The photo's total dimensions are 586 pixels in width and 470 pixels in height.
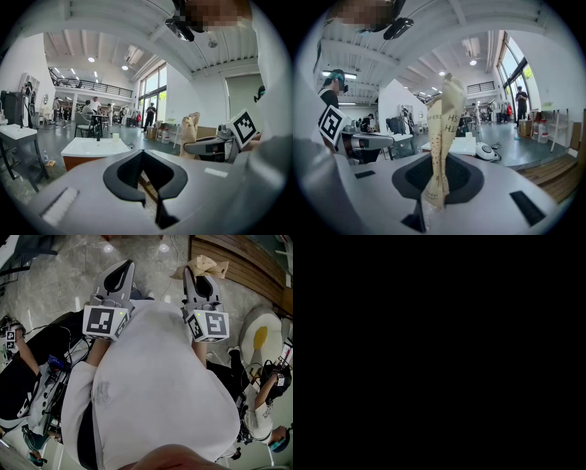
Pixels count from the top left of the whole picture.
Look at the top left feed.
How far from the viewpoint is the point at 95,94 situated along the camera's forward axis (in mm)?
5208

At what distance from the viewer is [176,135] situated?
1.97 m

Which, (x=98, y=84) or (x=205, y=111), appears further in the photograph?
(x=98, y=84)

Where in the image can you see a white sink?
(93, 147)

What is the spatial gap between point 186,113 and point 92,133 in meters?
3.69

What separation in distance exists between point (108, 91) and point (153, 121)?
16.768 ft

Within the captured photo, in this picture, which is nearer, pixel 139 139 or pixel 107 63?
pixel 139 139

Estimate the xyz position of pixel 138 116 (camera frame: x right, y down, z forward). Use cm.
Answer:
(-55.9, 2.3, 533.4)

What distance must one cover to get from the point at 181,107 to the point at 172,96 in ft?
2.45

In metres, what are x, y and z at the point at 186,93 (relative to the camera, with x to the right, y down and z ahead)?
(1.653, -0.943, 2.456)

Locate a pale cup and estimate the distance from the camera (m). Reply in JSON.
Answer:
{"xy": [115, 136], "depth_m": 0.887}

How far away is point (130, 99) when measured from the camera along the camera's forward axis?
724.6 centimetres

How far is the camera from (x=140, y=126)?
5786 mm

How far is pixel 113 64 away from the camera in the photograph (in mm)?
5647

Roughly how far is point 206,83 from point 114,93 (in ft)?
23.24

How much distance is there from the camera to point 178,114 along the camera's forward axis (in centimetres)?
270.3

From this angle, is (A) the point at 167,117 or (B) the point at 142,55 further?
(B) the point at 142,55

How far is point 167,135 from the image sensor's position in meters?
2.42

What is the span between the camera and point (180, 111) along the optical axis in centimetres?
264.3
